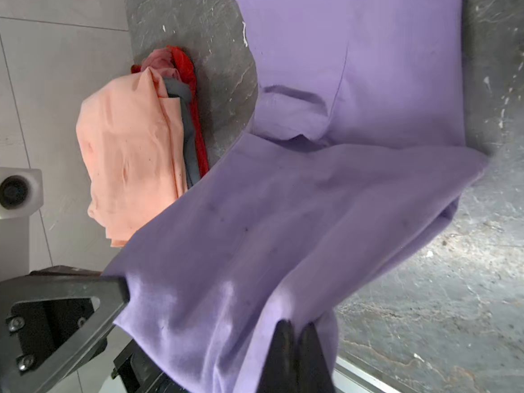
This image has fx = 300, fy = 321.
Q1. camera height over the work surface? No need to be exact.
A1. ~9 inches.

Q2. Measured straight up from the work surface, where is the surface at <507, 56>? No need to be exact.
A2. ~0 inches.

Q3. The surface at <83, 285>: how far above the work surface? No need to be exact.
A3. ~8 inches.

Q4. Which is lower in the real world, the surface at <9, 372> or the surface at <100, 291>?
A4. The surface at <100, 291>.

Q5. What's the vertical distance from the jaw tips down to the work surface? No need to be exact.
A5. ~6 inches.

